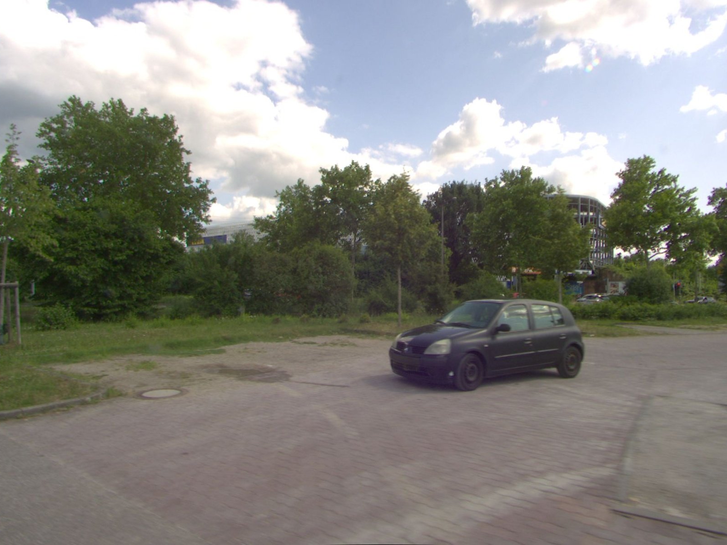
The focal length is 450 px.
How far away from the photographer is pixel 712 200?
47.9m

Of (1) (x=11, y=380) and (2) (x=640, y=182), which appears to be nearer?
(1) (x=11, y=380)

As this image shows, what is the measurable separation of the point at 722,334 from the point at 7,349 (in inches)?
959

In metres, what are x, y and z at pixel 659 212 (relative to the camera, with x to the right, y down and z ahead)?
(27.24, -5.27, 40.14)

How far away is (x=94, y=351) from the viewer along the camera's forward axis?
1006cm

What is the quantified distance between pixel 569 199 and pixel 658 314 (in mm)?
9816

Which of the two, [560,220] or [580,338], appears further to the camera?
[560,220]

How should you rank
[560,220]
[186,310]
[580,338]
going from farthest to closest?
1. [186,310]
2. [560,220]
3. [580,338]

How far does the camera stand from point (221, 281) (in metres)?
21.9

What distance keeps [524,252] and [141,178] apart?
91.7ft

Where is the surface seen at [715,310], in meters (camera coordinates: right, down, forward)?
(21.01, 2.18, 25.85)

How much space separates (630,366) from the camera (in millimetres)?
9611

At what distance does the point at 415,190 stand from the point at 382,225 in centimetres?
176

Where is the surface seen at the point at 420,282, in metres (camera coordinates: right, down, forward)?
(3.31, 0.54, 25.80)

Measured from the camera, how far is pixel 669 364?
1012 centimetres

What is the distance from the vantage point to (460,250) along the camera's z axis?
6038 centimetres

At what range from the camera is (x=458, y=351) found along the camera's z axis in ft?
22.0

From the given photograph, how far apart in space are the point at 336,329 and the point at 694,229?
128ft

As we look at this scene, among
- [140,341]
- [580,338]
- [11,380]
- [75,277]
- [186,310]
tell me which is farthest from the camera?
[186,310]

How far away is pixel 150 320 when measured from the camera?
19.9 meters

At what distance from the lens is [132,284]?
20491 mm

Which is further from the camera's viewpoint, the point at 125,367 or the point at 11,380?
the point at 125,367

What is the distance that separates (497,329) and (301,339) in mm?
7849
